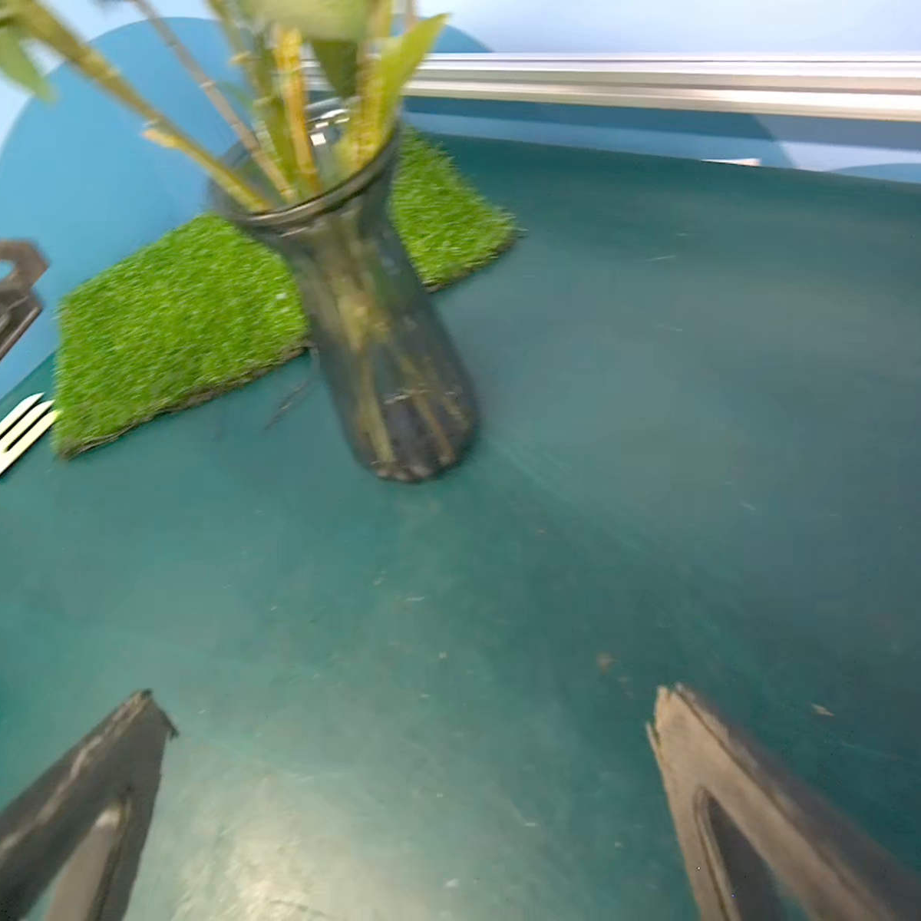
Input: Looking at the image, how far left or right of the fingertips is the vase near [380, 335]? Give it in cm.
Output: left: 1.3
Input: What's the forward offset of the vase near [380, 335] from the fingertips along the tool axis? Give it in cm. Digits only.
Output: 23.5
